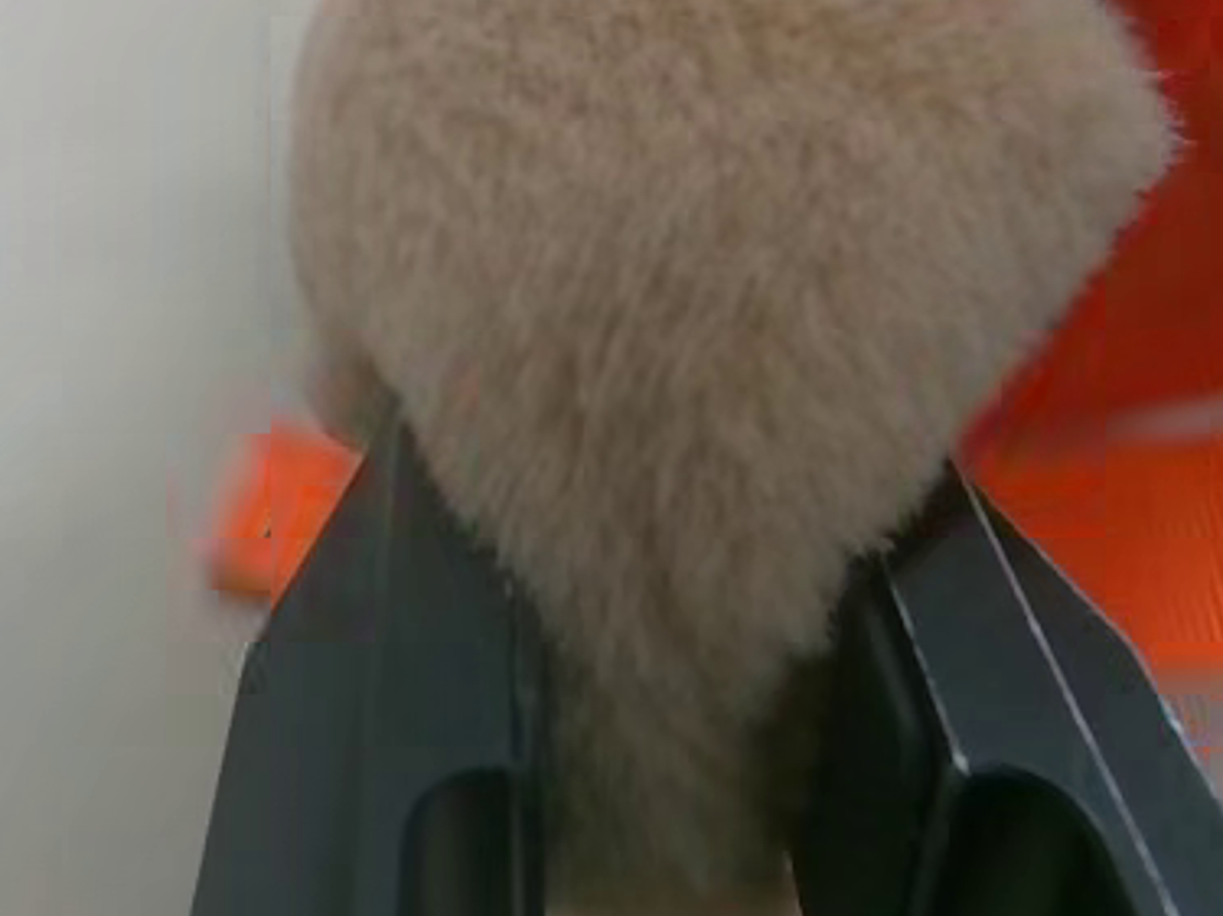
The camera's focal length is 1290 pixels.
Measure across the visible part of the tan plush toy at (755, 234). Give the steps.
Physical span ≈ 4.4 cm
Edge pixels: (308, 46), (1032, 351)
Span in pixels = sqrt((1032 - 308)^2 + (351 - 46)^2) = 786 px
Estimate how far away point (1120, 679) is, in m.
0.061
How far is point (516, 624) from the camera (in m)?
0.062
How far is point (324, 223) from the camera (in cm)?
7.3
